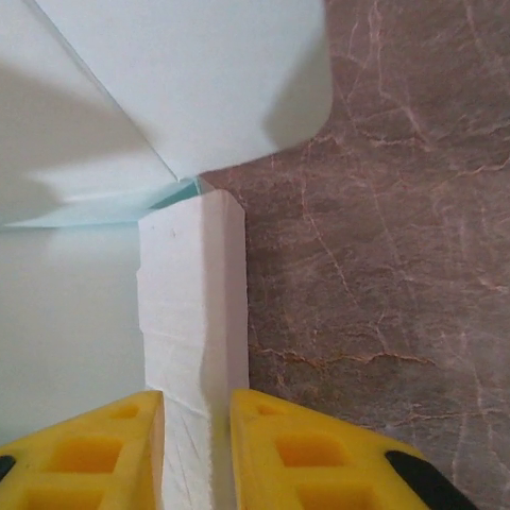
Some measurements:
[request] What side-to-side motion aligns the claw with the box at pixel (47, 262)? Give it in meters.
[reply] The left/right displacement of the box at pixel (47, 262) relative to the tool tip is 0.06 m to the left.
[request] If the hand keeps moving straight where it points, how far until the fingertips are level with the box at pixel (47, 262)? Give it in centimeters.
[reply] In the pointing direction, the distance still to close between the jaws and the box at pixel (47, 262) is 8 cm.
